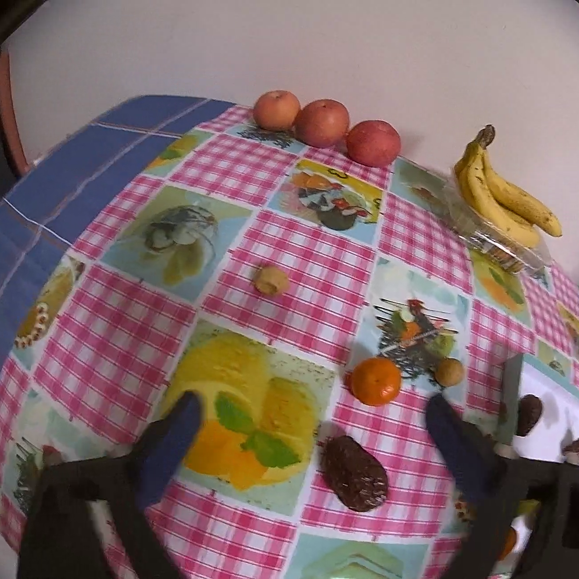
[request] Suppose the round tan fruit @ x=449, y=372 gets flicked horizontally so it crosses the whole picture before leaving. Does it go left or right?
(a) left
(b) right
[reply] a
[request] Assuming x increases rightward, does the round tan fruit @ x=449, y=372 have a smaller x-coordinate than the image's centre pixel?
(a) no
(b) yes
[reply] a
